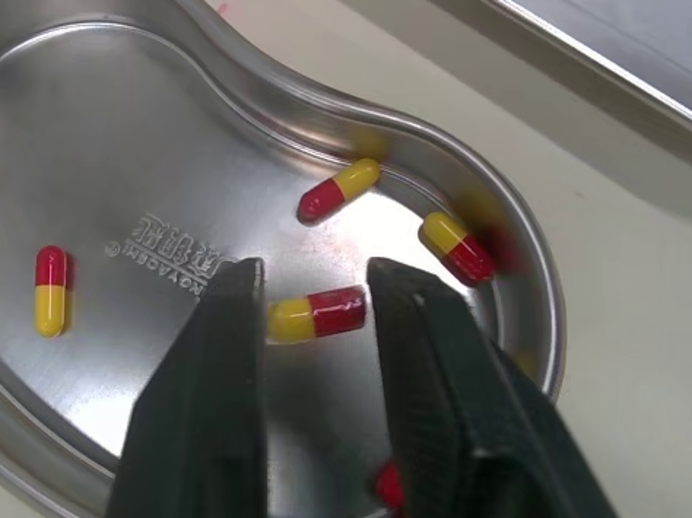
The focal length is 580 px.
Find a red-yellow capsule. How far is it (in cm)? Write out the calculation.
Pixel: (51, 259)
Opposite edges: (51, 245), (51, 336)
Apparent size = 336 - 245 = 91 px
Actual size ≈ 2.3 cm
Depth = focal length · actual size / apparent size = 580 · 2.3 / 91 = 14.7 cm
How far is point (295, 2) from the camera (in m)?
0.170
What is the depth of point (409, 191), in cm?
14.7
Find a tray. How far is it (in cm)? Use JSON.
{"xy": [73, 105], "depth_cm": 16.1}
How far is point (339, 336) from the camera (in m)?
0.140
